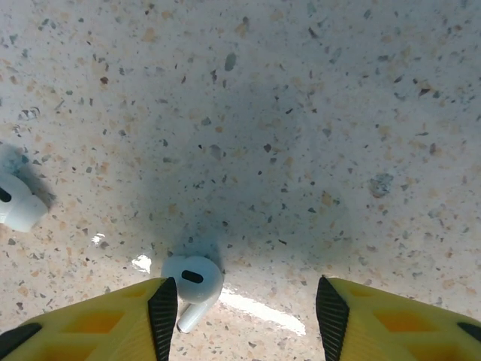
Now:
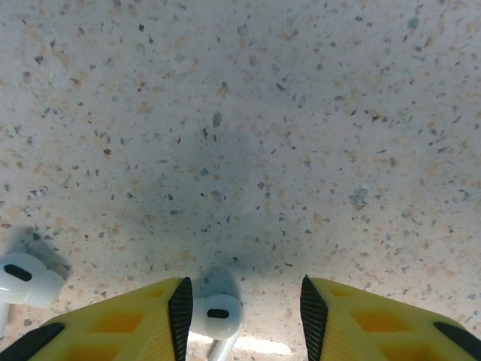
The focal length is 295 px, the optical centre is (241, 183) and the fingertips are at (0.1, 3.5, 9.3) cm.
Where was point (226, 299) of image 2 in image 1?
[207, 264]
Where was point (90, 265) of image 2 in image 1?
[75, 199]
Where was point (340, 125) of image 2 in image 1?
[377, 93]
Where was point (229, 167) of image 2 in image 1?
[235, 121]
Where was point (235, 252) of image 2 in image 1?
[226, 216]
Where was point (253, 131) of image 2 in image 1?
[270, 83]
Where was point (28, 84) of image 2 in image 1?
out of view
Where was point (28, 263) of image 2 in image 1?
[13, 185]
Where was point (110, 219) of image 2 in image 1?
[99, 155]
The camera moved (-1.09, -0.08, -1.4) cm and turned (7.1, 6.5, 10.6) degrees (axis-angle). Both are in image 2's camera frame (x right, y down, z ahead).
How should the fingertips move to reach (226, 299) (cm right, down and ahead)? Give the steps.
Match in image 1: (207, 264)
Lens distortion: small
Without the rotation = (207, 264) rotated by (-7.1, -6.5, -10.6) degrees = (190, 315)
Disparity in x = 190 − 226 = -36 px
Pixels from centre = 190 − 241 = -51 px
Depth = (focal length × move right − pixels from centre × move ahead) / disparity = (295 × (-1.09) − (-51) × (-1.4)) / (-36) = (-321.55 − 71.4) / (-36) = -392.95 / (-36) = 10.9 cm
Right of the camera = (x − centre x) × depth / focal length = (226 − 241) × 10.9 / 295 = -0.6 cm
Down from the camera = (y − centre y) × depth / focal length = (299 − 183) × 10.9 / 295 = 4.3 cm
From the fingertips = (right, down, depth) − fingertips = (-0.6, 4.3, 10.9) − (0.1, 3.5, 9.3) = (-0.7, 0.8, 1.6) cm
If I closed now, would that point be between the fingertips? maybe
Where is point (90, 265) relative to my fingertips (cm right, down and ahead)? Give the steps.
Match in image 1: (75, 199)
Lens distortion: small
Without the rotation = (75, 199) rotated by (-7.1, -6.5, -10.6) degrees = (34, 275)
Disparity in x = 34 − 90 = -56 px
Pixels from centre = 34 − 241 = -207 px
Depth = (focal length × move right − pixels from centre × move ahead) / disparity = (295 × (-1.09) − (-207) × (-1.4)) / (-56) = (-321.55 − 289.8) / (-56) = -611.35 / (-56) = 10.9 cm
Right of the camera = (x − centre x) × depth / focal length = (90 − 241) × 10.9 / 295 = -5.6 cm
Down from the camera = (y − centre y) × depth / focal length = (265 − 183) × 10.9 / 295 = 3.0 cm
From the fingertips = (right, down, depth) − fingertips = (-5.6, 3.0, 10.9) − (0.1, 3.5, 9.3) = (-5.7, -0.5, 1.6) cm
If I closed now, would that point be between the fingertips? no
